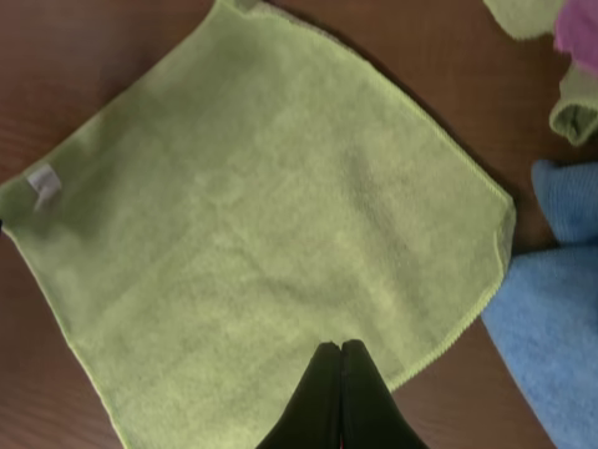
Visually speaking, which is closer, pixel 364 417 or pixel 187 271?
pixel 364 417

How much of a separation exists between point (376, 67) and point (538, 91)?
10.9cm

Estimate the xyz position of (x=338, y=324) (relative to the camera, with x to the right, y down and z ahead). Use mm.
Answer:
(26, 65, 261)

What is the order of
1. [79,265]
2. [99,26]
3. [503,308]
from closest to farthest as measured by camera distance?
[503,308]
[79,265]
[99,26]

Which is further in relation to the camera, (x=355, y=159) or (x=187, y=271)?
(x=187, y=271)

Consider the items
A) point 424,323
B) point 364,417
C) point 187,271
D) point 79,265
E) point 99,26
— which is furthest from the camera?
point 99,26

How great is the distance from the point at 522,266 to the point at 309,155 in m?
0.15

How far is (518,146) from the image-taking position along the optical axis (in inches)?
9.59

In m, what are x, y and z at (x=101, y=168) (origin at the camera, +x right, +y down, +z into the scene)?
(-0.159, -0.045, 0.342)

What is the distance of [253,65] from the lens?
0.31 metres

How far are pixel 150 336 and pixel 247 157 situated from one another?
0.482ft

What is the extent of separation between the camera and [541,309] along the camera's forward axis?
0.642ft

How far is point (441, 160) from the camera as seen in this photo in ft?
0.84

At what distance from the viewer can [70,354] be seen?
320mm

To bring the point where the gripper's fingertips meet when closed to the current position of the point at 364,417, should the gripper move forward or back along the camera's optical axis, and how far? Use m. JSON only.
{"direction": "back", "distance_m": 0.034}

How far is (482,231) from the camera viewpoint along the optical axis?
242 mm

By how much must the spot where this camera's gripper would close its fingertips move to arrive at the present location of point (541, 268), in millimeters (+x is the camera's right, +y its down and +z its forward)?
(120, -11, 107)

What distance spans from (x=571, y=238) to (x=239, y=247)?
20.8 cm

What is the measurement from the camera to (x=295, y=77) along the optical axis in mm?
301

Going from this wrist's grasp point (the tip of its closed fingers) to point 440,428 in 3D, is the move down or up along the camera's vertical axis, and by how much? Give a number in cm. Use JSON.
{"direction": "down", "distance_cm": 8.6}

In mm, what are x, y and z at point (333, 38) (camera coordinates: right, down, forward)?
(26, -138, 297)

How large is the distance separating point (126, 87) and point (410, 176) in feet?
0.81

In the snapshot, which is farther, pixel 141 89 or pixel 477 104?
pixel 141 89

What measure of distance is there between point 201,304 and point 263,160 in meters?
0.11

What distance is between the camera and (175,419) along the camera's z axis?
0.28 m

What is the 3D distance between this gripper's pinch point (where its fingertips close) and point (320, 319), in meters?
0.17

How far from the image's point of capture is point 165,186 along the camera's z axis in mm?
319
